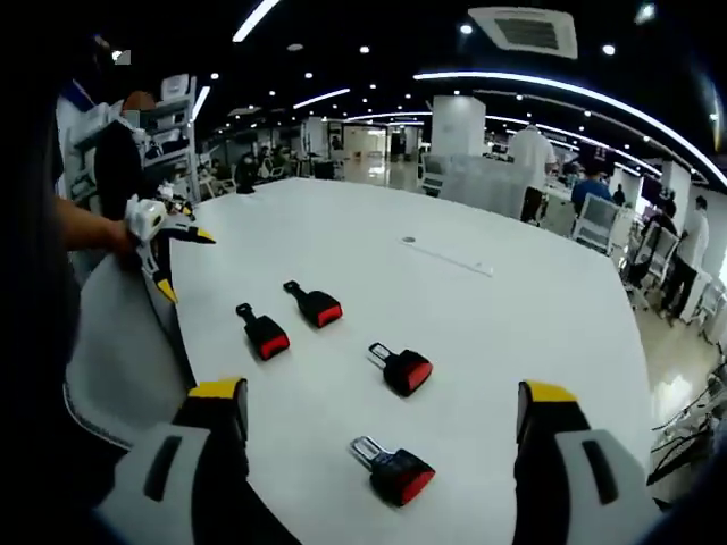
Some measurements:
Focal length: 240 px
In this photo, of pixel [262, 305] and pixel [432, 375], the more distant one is pixel [262, 305].
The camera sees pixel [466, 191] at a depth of one thousand one hundred twenty-four millimetres.
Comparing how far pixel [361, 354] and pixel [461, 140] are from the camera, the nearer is pixel [361, 354].
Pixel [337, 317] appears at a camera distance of three hundred sixty-four millimetres.
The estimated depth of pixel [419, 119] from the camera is four thousand three hundred forty-eight millimetres.
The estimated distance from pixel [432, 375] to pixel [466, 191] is one thousand ninety-eight millimetres.
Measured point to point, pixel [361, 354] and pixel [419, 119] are five thousand four hundred sixty-nine millimetres apart.
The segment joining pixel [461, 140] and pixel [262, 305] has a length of three thousand eight hundred sixty-eight millimetres.
